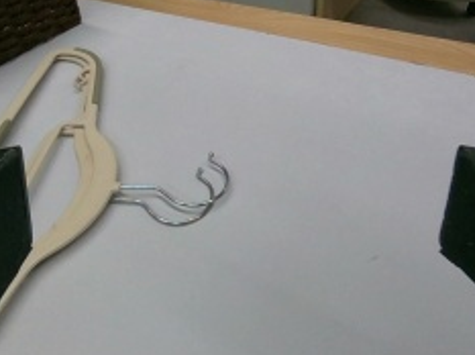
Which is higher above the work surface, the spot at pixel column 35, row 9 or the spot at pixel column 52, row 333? The spot at pixel column 35, row 9
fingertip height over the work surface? 0.151 m
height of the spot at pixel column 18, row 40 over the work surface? 0.020 m
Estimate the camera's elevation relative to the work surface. 0.228 m
